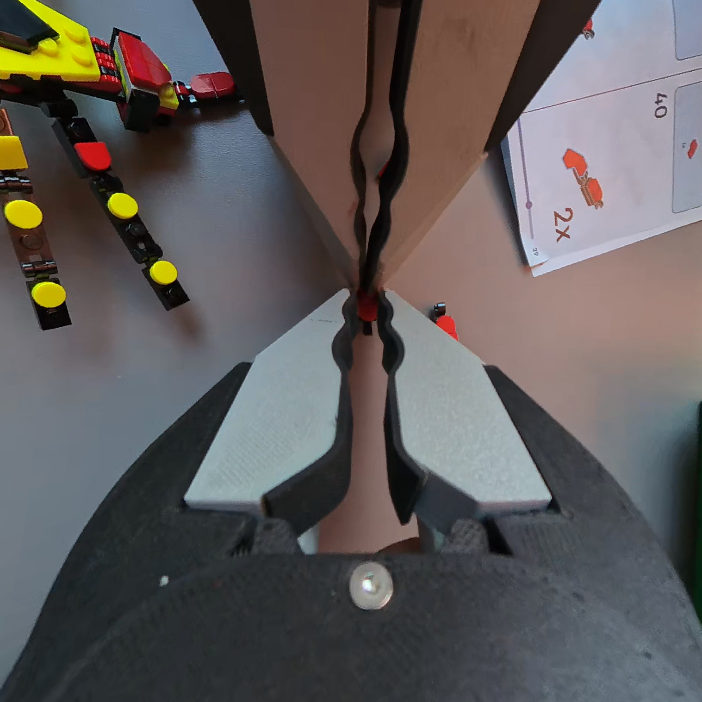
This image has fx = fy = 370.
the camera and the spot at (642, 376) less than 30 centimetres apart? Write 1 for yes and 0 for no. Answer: 1
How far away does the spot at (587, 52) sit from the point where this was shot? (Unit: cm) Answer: Along the camera's viewing axis, the spot at (587, 52) is 14.3 centimetres out.
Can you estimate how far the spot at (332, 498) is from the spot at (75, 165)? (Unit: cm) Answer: The spot at (75, 165) and the spot at (332, 498) sit about 13.1 centimetres from each other.
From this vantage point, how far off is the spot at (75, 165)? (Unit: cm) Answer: From the lens, the spot at (75, 165) is about 12.1 centimetres away.
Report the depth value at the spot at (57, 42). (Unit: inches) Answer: The distance between the lens and the spot at (57, 42) is 4.2 inches.
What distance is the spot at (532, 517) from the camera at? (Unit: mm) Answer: The spot at (532, 517) is at a depth of 63 millimetres.
